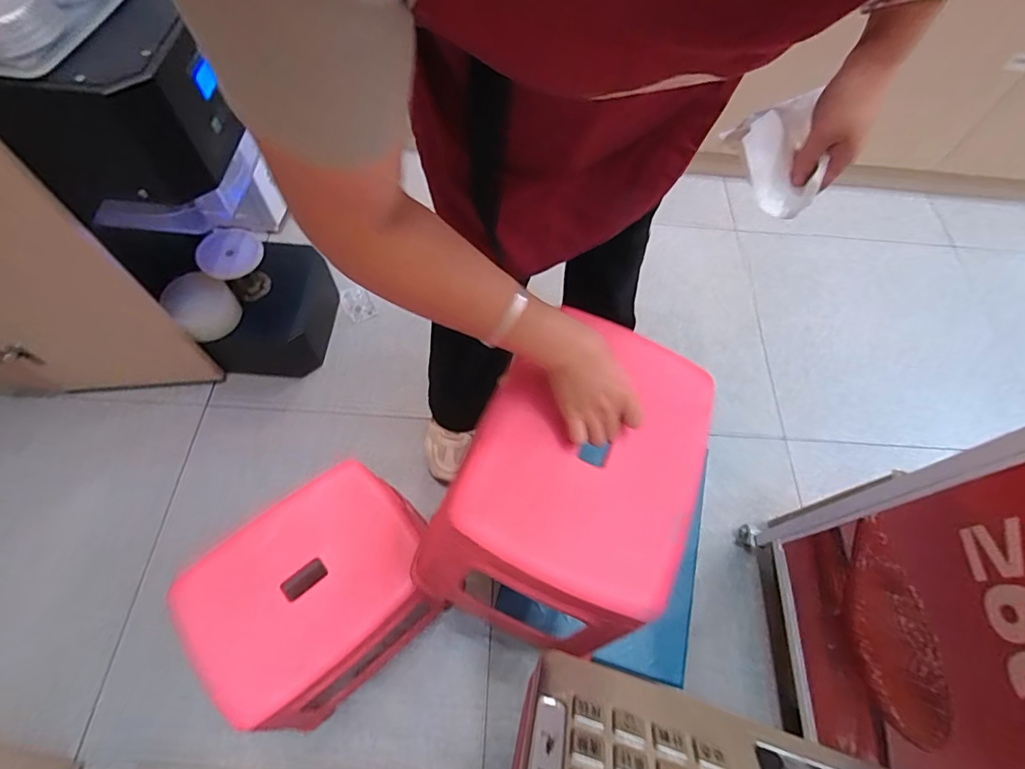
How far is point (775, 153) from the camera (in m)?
0.422
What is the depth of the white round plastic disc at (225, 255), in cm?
87.0
